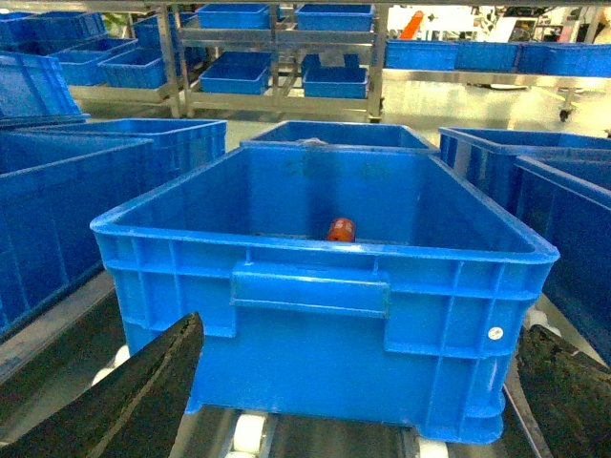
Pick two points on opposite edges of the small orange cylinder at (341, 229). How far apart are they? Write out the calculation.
Actual size ≈ 4.2 cm
Edge pixels: (329, 228), (354, 230)
Apparent size = √((354 − 329)² + (230 − 228)²) = 25 px
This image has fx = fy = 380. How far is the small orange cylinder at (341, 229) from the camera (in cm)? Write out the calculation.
Distance from the camera = focal length × actual size / apparent size = 380 × 4.2 / 25 = 63.8 cm
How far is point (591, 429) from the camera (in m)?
0.075
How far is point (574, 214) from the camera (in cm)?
48.0
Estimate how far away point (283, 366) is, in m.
0.301
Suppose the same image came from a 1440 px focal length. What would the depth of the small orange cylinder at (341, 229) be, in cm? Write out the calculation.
Distance from the camera = focal length × actual size / apparent size = 1440 × 4.2 / 25 = 241.9 cm
